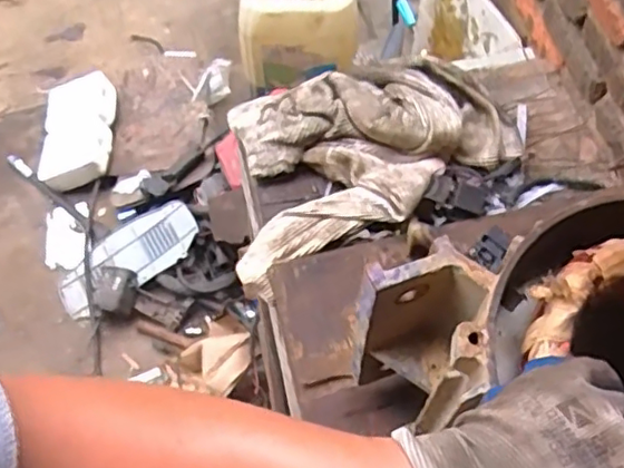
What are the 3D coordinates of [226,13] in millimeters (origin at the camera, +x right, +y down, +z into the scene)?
(-266, -689, 2103)

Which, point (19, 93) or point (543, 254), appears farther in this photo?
point (19, 93)

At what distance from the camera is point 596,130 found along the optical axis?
1.132 metres

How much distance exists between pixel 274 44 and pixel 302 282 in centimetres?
99.8

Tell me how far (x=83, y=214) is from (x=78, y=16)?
2.980 feet

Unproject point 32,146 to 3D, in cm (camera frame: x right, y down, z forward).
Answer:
(-72.6, -22.8, 177.5)

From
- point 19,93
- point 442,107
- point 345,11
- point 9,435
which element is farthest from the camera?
point 19,93

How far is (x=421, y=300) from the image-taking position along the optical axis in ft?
1.432

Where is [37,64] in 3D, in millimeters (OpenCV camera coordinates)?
(-877, -544, 2180)

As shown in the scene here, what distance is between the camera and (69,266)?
160.3cm

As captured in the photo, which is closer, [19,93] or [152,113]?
[152,113]

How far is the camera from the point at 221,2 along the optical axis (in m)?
2.140

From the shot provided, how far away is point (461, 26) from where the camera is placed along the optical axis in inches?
60.46

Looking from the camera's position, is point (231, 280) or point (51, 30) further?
point (51, 30)

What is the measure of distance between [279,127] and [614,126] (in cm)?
66.2

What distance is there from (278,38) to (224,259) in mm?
506

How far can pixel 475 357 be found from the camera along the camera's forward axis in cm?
35.4

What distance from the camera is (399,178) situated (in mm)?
648

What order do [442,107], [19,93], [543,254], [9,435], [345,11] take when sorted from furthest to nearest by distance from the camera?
[19,93] → [345,11] → [442,107] → [543,254] → [9,435]

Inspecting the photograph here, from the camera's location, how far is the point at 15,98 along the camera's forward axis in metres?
2.042

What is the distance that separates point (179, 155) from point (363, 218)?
1100 mm

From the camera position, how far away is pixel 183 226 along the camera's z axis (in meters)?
1.568

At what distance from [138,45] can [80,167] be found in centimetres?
62.2
